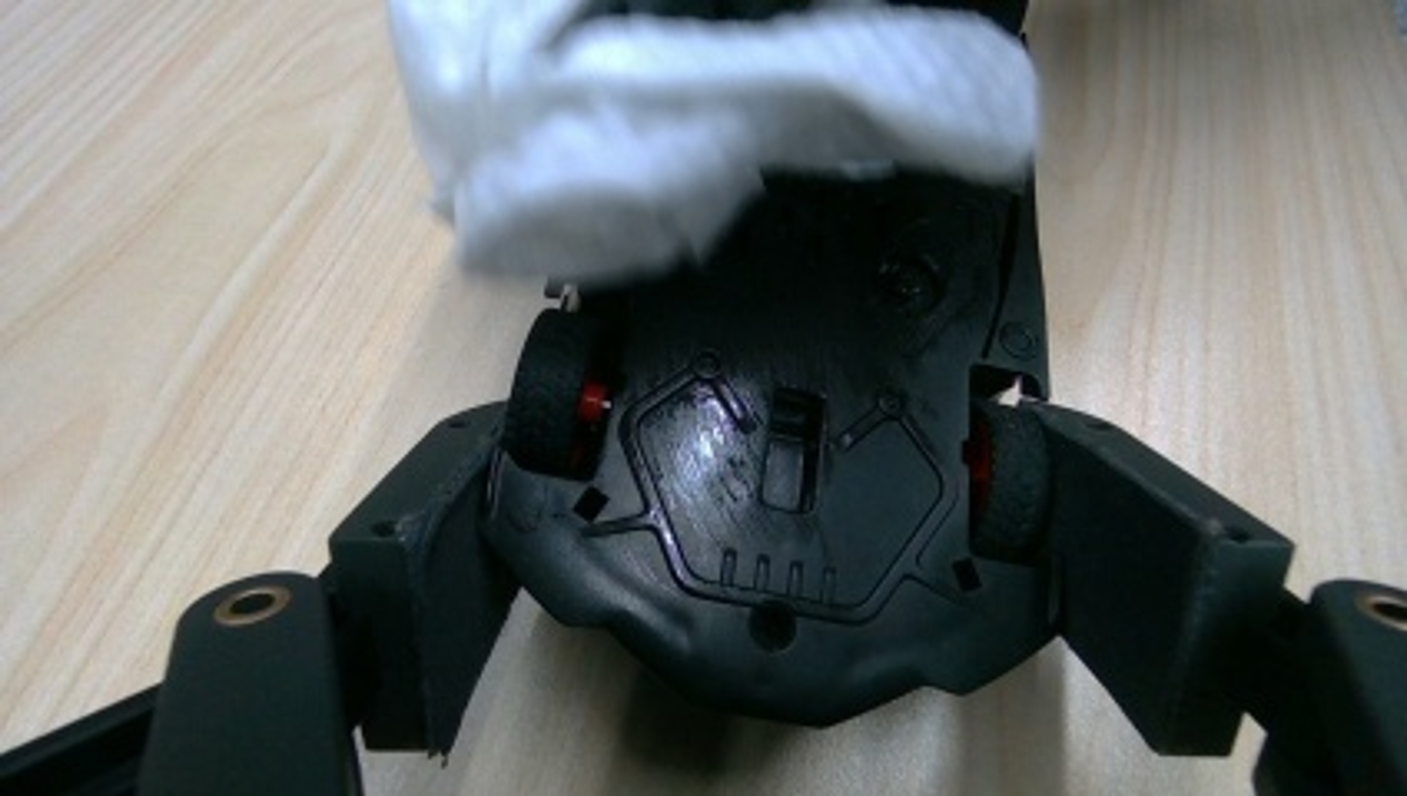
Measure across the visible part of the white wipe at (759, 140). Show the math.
True span ≈ 6.6 cm
Endpoints: (419, 140), (1036, 140)
Span in the image = 1036 - 419 = 617 px
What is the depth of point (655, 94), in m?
0.06
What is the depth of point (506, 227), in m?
0.07
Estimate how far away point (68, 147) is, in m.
0.17
